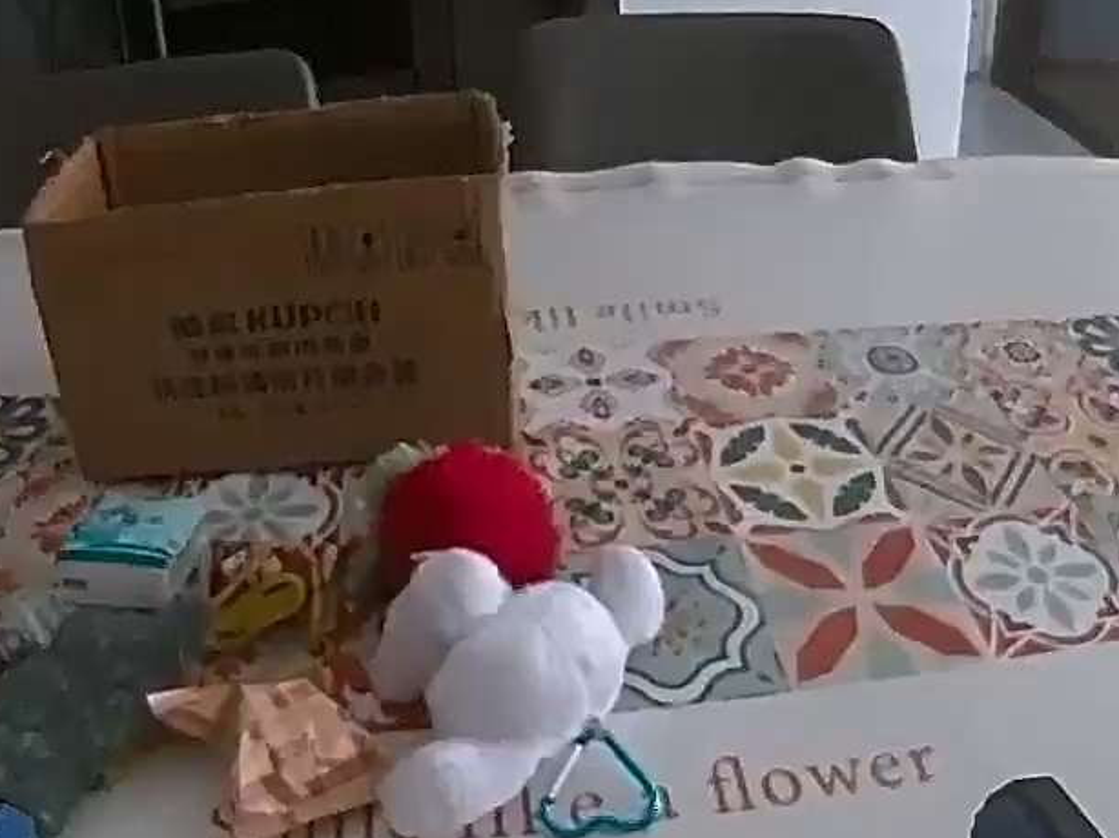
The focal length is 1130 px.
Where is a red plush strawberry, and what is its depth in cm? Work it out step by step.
Pixel: (474, 512)
Opposite edges: (375, 518), (554, 511)
Size in pixels = √((554 - 375)² + (518 - 511)²) = 179 px
Actual size ≈ 7.5 cm
Distance from the camera = focal length · actual size / size in pixels = 1130 · 7.5 / 179 = 47.3 cm
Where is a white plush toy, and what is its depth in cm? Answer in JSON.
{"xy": [507, 658], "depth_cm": 39.5}
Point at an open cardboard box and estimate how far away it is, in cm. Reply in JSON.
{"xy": [272, 308], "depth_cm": 52.5}
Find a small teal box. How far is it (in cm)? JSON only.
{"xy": [124, 562], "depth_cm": 46.8}
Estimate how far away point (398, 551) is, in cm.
46.4
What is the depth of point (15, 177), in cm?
91.0
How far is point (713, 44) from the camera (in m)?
0.957
